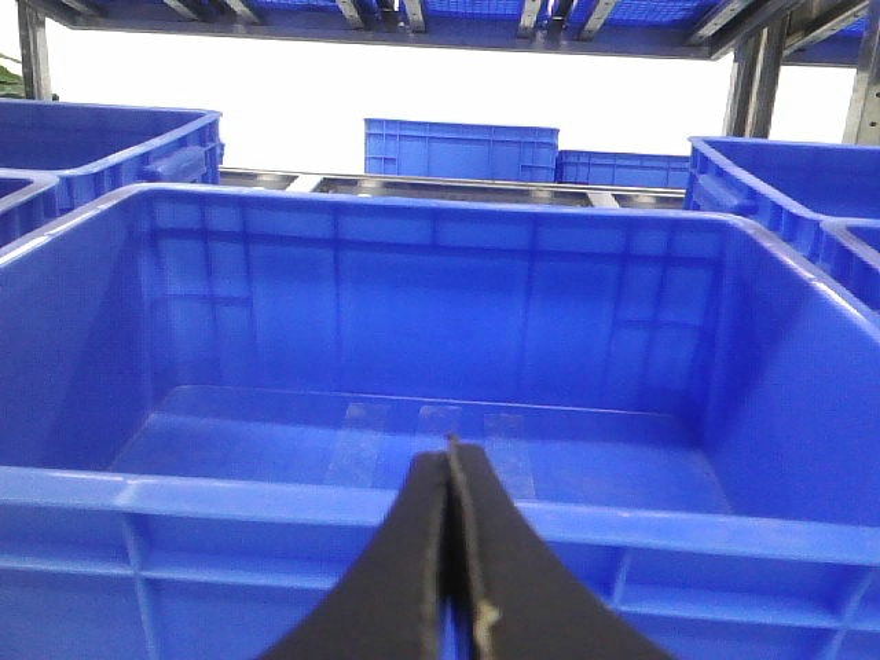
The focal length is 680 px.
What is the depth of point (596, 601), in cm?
7.1
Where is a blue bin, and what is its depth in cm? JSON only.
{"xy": [234, 363], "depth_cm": 52.1}
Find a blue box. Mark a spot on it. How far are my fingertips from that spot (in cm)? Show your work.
Where the fingertips would meet: pixel (453, 500), depth ~ 11.7 cm
Blue box: pixel (402, 147), depth ~ 147.5 cm
Ahead = object depth - fingertip depth = 147.5 - 11.7 = 135.8 cm
Right of the fingertips ~ -7.7 cm
Down from the fingertips ~ -39.4 cm
Total distance = sqrt(ahead**2 + right**2 + down**2) = sqrt(135.8**2 + (-7.7)**2 + (-39.4)**2) = 141.6 cm
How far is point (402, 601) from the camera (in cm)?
7.1
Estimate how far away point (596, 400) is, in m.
0.520
